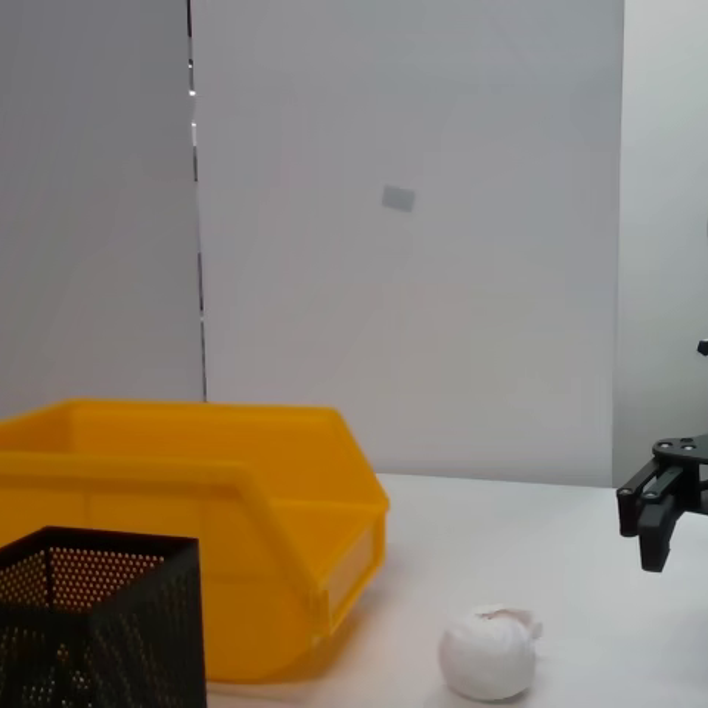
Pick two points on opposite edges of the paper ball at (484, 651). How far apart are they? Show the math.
Actual size: about 5.0 cm
Edge pixels: (440, 643), (536, 662)
Size in pixels = sqrt((536 - 440)^2 + (662 - 643)^2) = 98 px
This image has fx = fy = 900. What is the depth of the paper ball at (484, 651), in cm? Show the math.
Distance from the camera = focal length * actual size / size in pixels = 900 * 5.0 / 98 = 45.9 cm
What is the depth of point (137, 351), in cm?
80.1
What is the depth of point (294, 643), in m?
0.452
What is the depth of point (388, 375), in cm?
88.3
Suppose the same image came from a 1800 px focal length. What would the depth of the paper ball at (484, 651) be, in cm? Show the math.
Distance from the camera = focal length * actual size / size in pixels = 1800 * 5.0 / 98 = 91.8 cm
